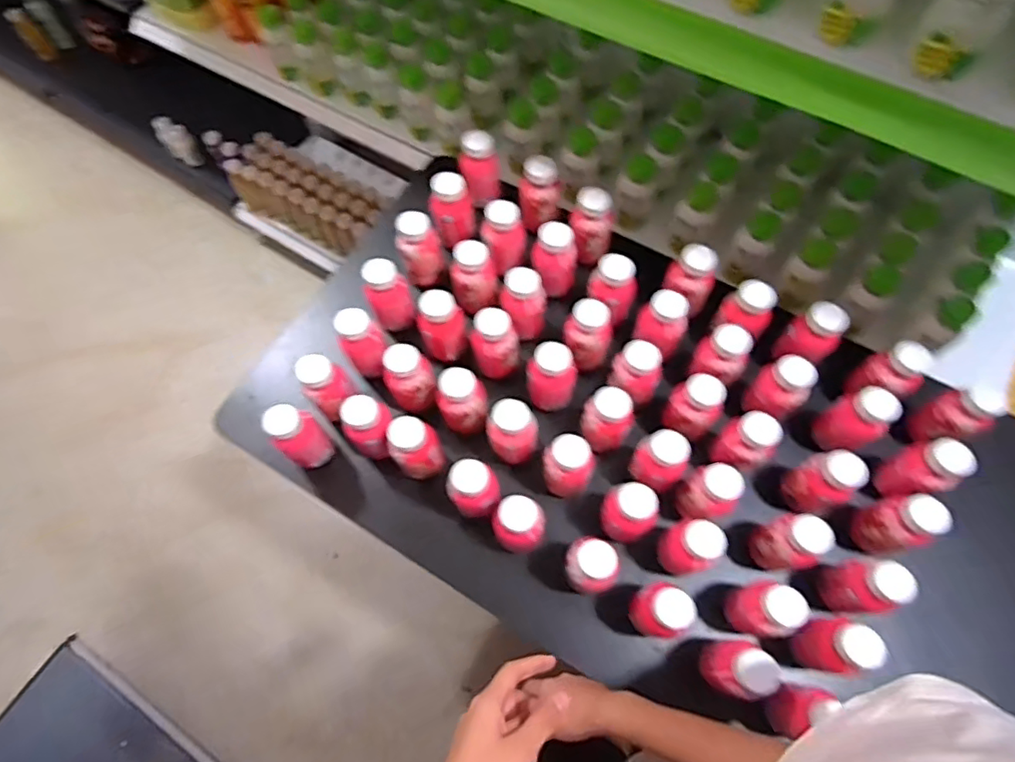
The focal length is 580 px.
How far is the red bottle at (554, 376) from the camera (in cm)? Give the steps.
Edge pixels: (551, 341), (551, 411)
Physical size ≈ 9.2 cm
Apparent size = 411 − 341 = 70 px
Distance = focal length × physical size / apparent size = 580 × 9.2 / 70 = 76.2 cm
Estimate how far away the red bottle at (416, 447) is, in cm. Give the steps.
Edge pixels: (415, 416), (415, 479)
Physical size ≈ 7.9 cm
Apparent size = 479 − 416 = 63 px
Distance = focal length × physical size / apparent size = 580 × 7.9 / 63 = 72.7 cm
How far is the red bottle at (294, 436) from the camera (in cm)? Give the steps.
Edge pixels: (273, 405), (322, 466)
Physical size ≈ 10.0 cm
Apparent size = √((322 − 273)² + (466 − 405)²) = 78 px
Distance = focal length × physical size / apparent size = 580 × 10.0 / 78 = 74.4 cm
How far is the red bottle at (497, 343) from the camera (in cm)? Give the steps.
Edge pixels: (486, 307), (503, 378)
Physical size ≈ 9.8 cm
Apparent size = √((503 − 486)² + (378 − 307)²) = 73 px
Distance = focal length × physical size / apparent size = 580 × 9.8 / 73 = 77.9 cm
